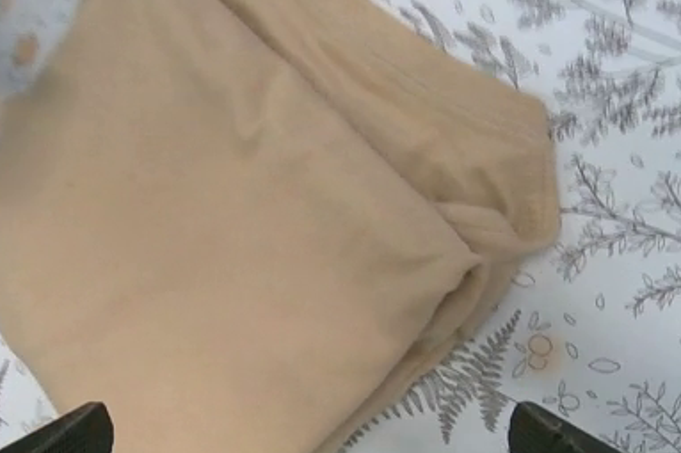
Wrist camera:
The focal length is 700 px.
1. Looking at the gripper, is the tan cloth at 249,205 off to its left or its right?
From the hand's current position, the tan cloth at 249,205 is to the left.
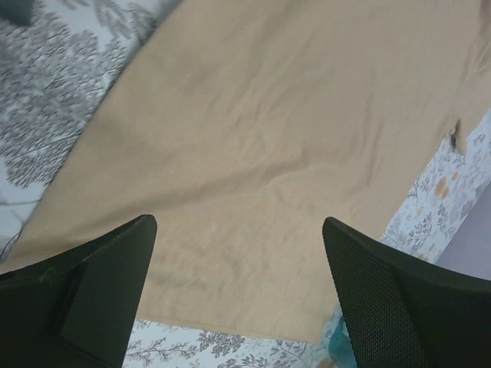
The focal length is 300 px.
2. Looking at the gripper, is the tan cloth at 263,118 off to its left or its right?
From the hand's current position, the tan cloth at 263,118 is to the right.
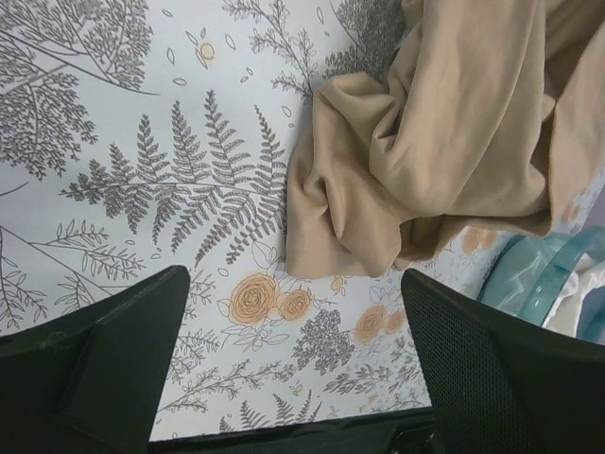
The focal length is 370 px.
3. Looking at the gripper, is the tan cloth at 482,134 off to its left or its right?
From the hand's current position, the tan cloth at 482,134 is to the right.
